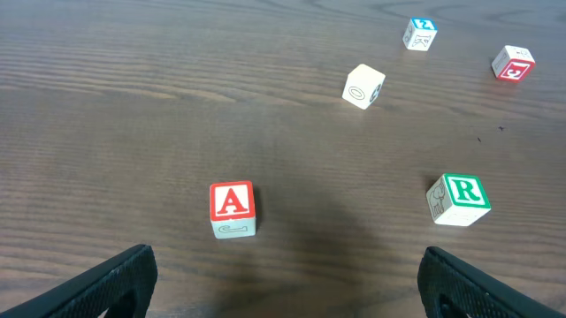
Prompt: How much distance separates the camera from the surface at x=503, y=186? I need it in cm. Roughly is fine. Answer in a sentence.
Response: The range from the camera to the surface at x=503, y=186 is 26 cm.

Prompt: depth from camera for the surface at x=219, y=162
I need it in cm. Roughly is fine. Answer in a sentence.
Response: From the viewpoint of this photo, the surface at x=219, y=162 is 25 cm away.

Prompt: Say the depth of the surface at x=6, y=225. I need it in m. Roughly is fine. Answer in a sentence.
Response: From the lens, the surface at x=6, y=225 is about 0.21 m away.

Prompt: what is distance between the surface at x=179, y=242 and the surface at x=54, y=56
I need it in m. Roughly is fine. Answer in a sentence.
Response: The actual distance between the surface at x=179, y=242 and the surface at x=54, y=56 is close to 0.28 m.

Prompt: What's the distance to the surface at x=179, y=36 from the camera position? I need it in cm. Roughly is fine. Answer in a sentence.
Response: The estimated depth of the surface at x=179, y=36 from the camera is 37 cm.

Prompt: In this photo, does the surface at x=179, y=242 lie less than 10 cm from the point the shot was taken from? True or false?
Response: False

